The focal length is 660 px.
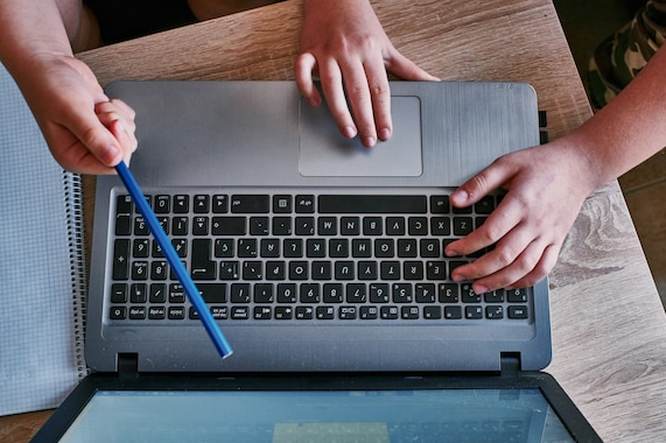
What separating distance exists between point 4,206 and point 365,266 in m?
0.34

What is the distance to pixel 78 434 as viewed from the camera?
52 centimetres

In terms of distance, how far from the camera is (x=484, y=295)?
0.58 meters

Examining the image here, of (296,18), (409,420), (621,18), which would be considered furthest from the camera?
(621,18)

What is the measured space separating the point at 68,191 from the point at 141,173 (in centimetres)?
8

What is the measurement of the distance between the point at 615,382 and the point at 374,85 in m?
0.35

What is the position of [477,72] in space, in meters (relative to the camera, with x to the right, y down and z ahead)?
(0.14, -0.15, 0.65)

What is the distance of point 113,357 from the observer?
22.7 inches

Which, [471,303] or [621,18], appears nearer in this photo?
[471,303]

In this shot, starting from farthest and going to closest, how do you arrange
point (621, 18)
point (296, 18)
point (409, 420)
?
point (621, 18), point (296, 18), point (409, 420)

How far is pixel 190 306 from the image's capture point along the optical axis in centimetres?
57

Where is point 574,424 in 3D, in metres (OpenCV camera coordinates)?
(0.18, 0.15, 0.50)

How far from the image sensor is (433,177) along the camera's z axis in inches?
23.8

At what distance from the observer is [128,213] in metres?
0.59

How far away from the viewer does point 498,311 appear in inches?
22.9

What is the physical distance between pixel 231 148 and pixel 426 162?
0.18 meters

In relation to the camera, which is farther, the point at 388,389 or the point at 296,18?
the point at 296,18

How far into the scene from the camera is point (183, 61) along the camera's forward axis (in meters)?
0.66

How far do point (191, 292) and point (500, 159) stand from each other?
12.0 inches

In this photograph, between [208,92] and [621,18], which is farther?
[621,18]

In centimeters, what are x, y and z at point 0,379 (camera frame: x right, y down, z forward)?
(-30, 14, 60)

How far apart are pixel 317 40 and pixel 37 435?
42 centimetres

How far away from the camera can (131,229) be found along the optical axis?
1.92 ft
